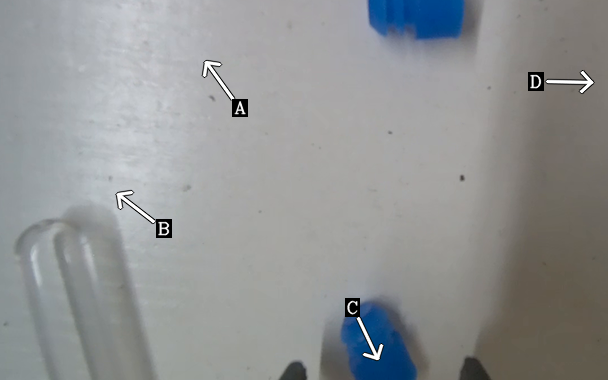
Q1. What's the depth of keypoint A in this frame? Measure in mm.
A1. 98 mm.

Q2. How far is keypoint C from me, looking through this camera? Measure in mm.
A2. 102 mm.

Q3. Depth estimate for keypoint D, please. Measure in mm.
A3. 91 mm.

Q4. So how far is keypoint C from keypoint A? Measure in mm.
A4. 83 mm.

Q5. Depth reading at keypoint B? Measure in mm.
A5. 107 mm.

